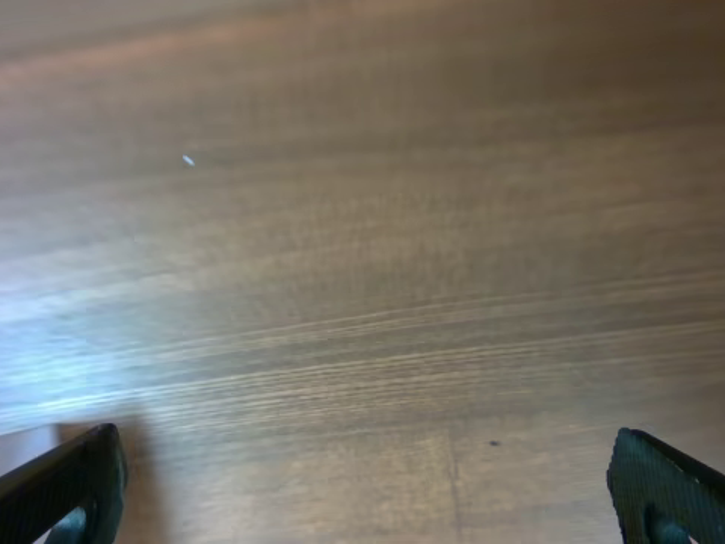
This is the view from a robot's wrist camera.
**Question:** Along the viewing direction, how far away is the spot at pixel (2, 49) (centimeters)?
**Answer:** That's 33.0 cm.

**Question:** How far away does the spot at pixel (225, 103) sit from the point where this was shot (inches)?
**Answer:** It's 12.5 in away.

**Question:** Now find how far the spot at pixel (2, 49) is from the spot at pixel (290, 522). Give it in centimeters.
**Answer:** Roughly 35.9 cm.

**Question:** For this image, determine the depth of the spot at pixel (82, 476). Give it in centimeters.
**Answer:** About 8.2 cm from the camera.

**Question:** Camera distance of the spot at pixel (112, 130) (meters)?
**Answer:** It's roughly 0.320 m from the lens.

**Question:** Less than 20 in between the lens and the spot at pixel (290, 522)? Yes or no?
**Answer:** Yes.

